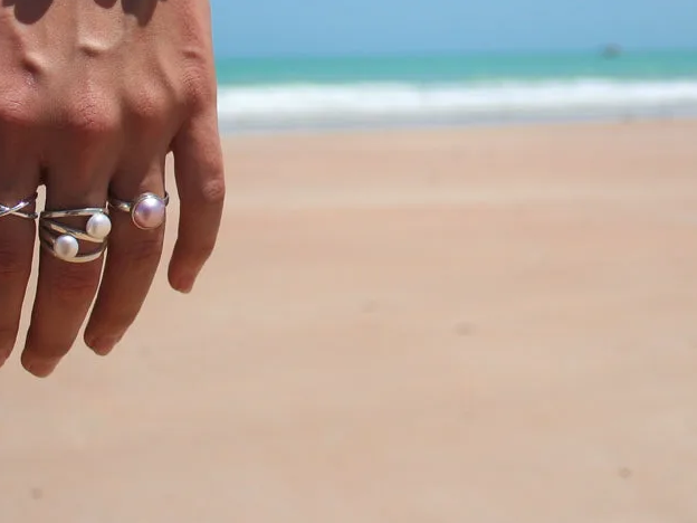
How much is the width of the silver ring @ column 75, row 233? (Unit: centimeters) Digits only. 2.2
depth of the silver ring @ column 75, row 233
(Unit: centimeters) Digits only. 46.3
